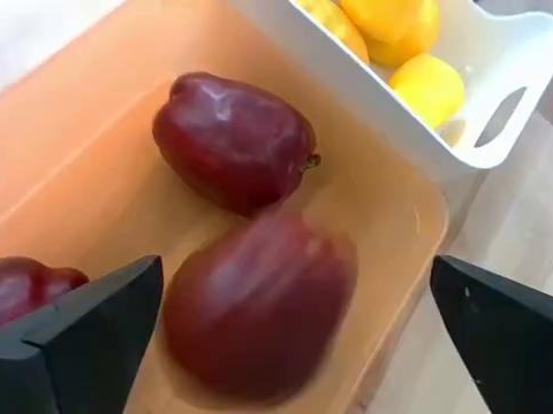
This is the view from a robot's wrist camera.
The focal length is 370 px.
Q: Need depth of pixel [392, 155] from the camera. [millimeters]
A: It's 204 mm away.
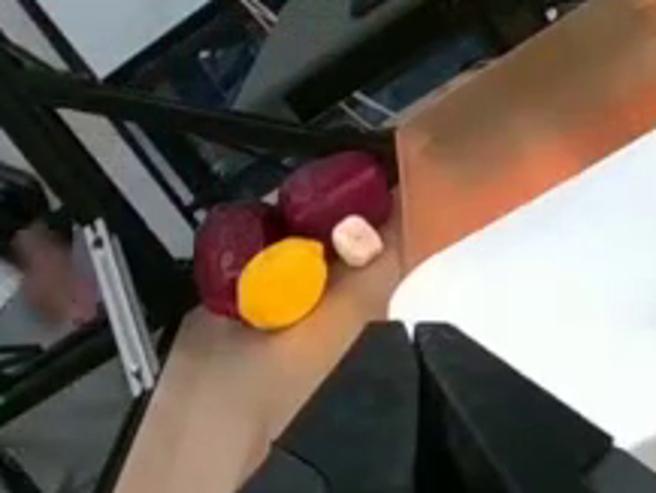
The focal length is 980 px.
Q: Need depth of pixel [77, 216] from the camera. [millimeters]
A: It's 816 mm away.
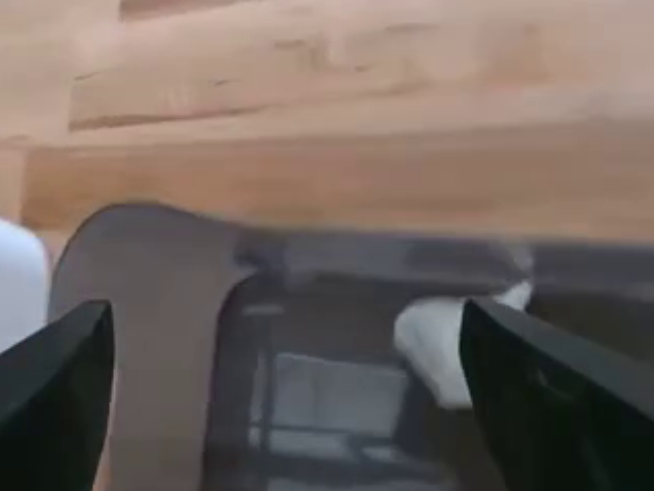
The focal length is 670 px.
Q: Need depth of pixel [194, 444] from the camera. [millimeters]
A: It's 244 mm away.
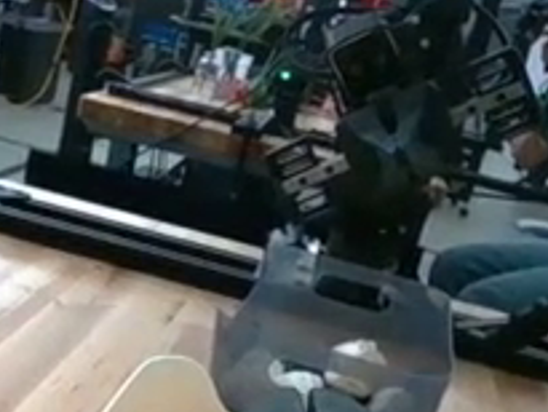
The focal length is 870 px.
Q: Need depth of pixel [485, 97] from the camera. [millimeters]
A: It's 583 mm away.
